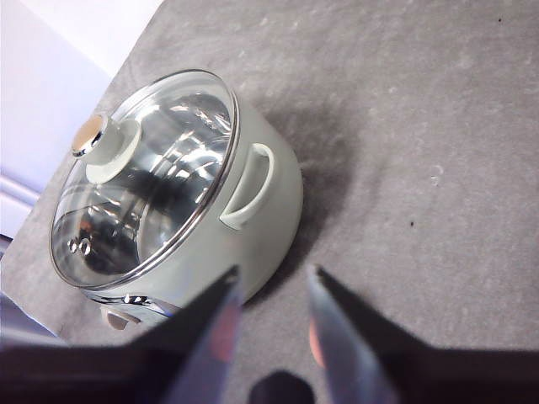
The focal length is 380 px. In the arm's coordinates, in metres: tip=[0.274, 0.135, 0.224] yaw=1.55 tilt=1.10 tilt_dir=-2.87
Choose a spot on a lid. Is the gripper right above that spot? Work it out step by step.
Lid: pixel (146, 174)
Where the gripper would land: (412, 388)
Error right in the image ≈ -0.253 m
Error up in the image ≈ 0.250 m
Image right, in the arm's axes = (cos(yaw), sin(yaw)) = (cos(1.55), sin(1.55)) = (0.021, 1.000)
Image up, in the arm's axes = (-sin(yaw), cos(yaw)) = (-1.000, 0.021)
Move = error right * image right + error up * image up = -0.253 * (0.021, 1.000) + 0.250 * (-1.000, 0.021) = (-0.255, -0.248) m
Goal = tip + move = (0.274, 0.135) + (-0.255, -0.248) = (0.019, -0.113) m
Distance to move = sqrt((-0.255)^2 + (-0.248)^2) = 0.356 m
Lined up (within 0.02 m)? 0.356 >= 0.02, so no
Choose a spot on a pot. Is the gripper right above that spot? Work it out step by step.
Pot: pixel (182, 191)
Where the gripper would land: (412, 388)
Error right in the image ≈ -0.226 m
Error up in the image ≈ 0.239 m
Image right, in the arm's axes = (cos(yaw), sin(yaw)) = (cos(1.55), sin(1.55)) = (0.021, 1.000)
Image up, in the arm's axes = (-sin(yaw), cos(yaw)) = (-1.000, 0.021)
Move = error right * image right + error up * image up = -0.226 * (0.021, 1.000) + 0.239 * (-1.000, 0.021) = (-0.244, -0.221) m
Goal = tip + move = (0.274, 0.135) + (-0.244, -0.221) = (0.030, -0.086) m
Distance to move = sqrt((-0.244)^2 + (-0.221)^2) = 0.329 m
Lined up (within 0.02 m)? 0.329 >= 0.02, so no
